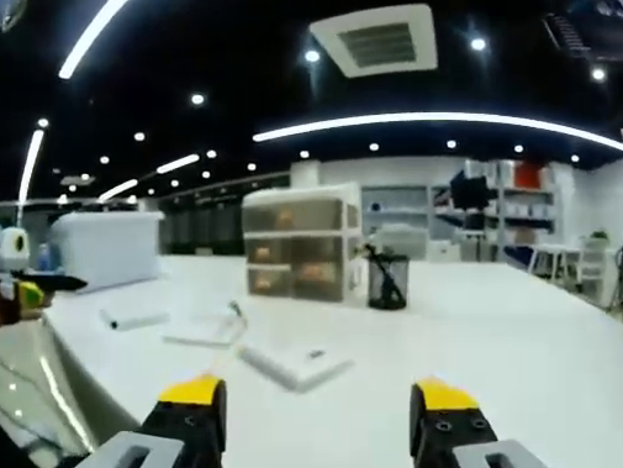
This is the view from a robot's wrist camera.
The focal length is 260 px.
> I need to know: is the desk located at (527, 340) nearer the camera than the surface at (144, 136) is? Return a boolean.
True
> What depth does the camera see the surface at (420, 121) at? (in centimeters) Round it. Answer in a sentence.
The surface at (420, 121) sits 385 centimeters from the camera.
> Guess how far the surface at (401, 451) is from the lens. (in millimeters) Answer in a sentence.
Along the camera's viewing axis, the surface at (401, 451) is 127 millimeters out.
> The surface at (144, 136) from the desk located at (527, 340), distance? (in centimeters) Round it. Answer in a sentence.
The estimated distance from the desk located at (527, 340) to the surface at (144, 136) is 487 centimeters.
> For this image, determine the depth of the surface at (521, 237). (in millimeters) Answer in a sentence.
Seen from the camera, the surface at (521, 237) lies at a depth of 3847 millimeters.
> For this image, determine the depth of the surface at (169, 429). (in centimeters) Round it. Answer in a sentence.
The range from the camera to the surface at (169, 429) is 6 centimeters.
